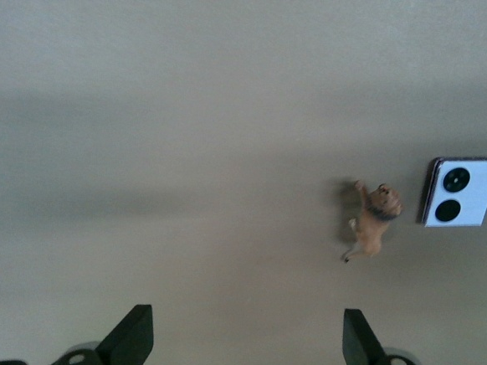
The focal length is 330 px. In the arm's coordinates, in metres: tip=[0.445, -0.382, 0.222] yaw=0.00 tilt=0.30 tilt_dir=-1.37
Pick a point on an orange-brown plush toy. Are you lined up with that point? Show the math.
Orange-brown plush toy: at (381, 205)
Going straight down, the gripper lands at: (246, 185)
Offset right in the picture ≈ 0.133 m
Offset up in the picture ≈ -0.003 m
Picture right, in the arm's axes = (cos(yaw), sin(yaw)) = (cos(0.00), sin(0.00)) = (1.000, 0.000)
Picture up, in the arm's axes = (-sin(yaw), cos(yaw)) = (0.000, 1.000)
Move = offset right × picture right + offset up × picture up = 0.133 × (1.000, 0.000) + (-0.003) × (0.000, 1.000) = (0.133, -0.003) m
Goal = tip + move = (0.445, -0.382) + (0.133, -0.003) = (0.578, -0.385) m
Length of the move = √(0.133² + (-0.003)²) = 0.133 m
Lined up (within 0.02 m)? 0.133 ≥ 0.02, so no
